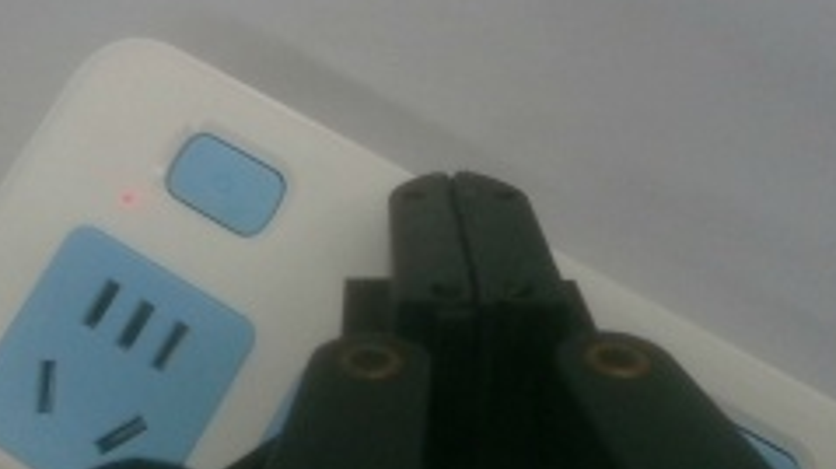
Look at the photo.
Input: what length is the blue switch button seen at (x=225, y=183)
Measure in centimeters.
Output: 2 cm
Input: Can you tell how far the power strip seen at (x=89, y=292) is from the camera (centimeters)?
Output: 12 cm
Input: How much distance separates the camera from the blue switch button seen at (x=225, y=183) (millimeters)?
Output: 118 mm
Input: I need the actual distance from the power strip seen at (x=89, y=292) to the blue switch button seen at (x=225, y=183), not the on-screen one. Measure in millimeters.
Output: 26 mm
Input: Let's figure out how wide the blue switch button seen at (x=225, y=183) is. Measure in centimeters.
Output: 1 cm
